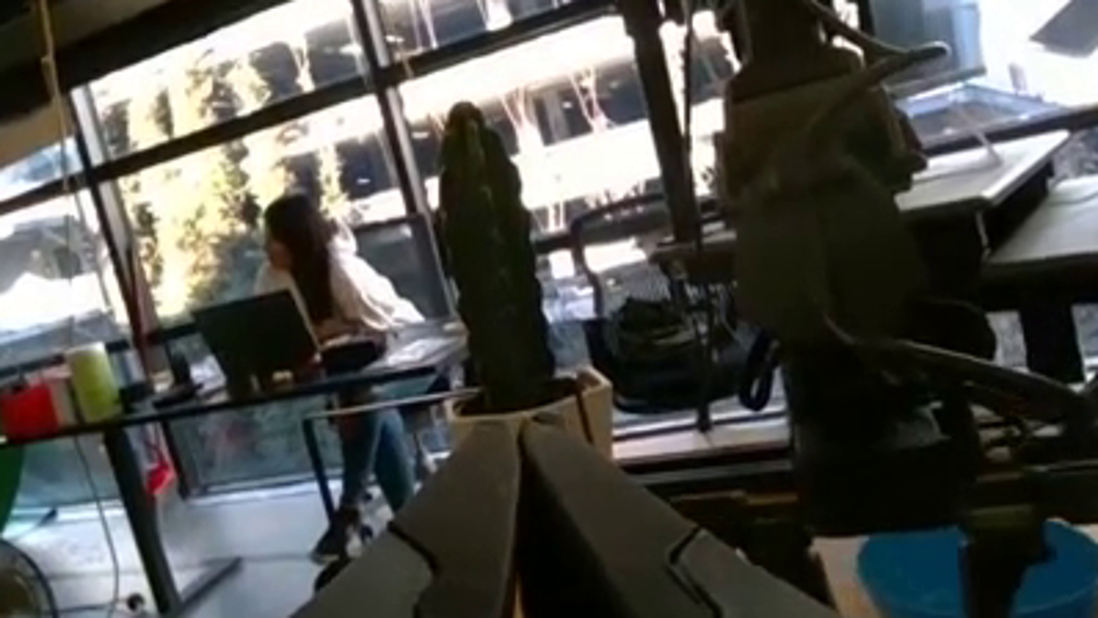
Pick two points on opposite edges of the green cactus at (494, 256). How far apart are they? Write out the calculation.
True size: about 6.5 cm
Opposite edges: (448, 264), (530, 250)
Size in pixels = sqrt((530 - 448)^2 + (264 - 250)^2) = 83 px
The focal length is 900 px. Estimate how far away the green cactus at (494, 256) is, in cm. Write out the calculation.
Depth = focal length * true size / size in pixels = 900 * 6.5 / 83 = 70.5 cm
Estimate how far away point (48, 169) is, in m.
3.887
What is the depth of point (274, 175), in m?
3.690
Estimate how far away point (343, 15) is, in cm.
346.4
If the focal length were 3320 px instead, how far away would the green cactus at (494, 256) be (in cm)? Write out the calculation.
Depth = focal length * true size / size in pixels = 3320 * 6.5 / 83 = 260.0 cm
